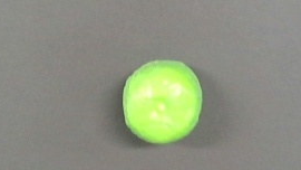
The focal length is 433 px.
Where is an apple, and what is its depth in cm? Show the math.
Position in the image: (161, 102)
Edge pixels: (162, 60), (162, 143)
Apparent span = 143 - 60 = 83 px
True span ~ 7.2 cm
Distance = focal length * true span / apparent span = 433 * 7.2 / 83 = 37.6 cm
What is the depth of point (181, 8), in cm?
42.0
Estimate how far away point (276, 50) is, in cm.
42.3
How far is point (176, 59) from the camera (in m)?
0.426
